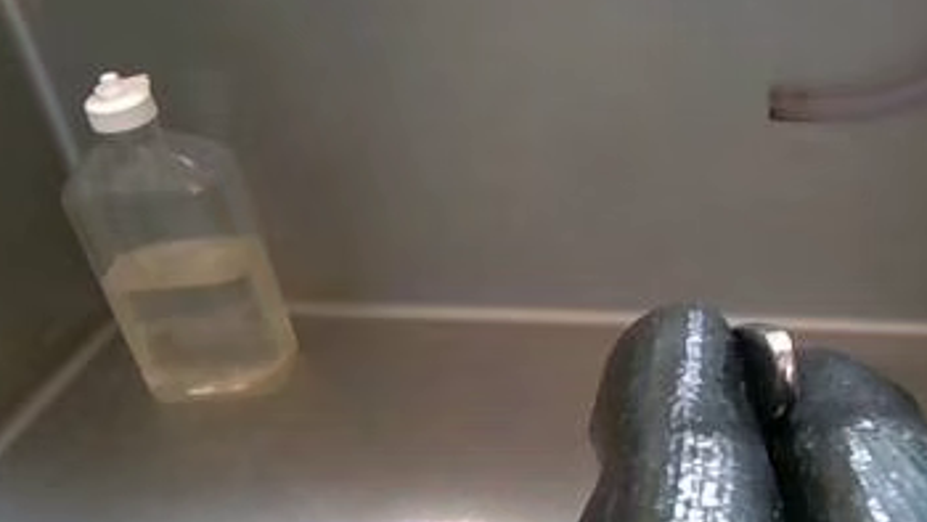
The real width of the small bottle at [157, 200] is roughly 0.083 metres.
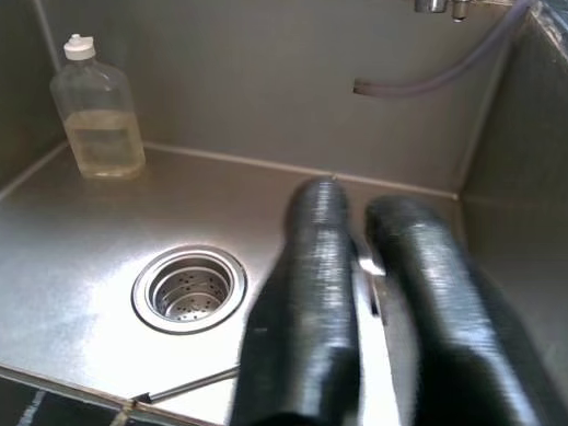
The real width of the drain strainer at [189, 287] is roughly 0.107 metres.
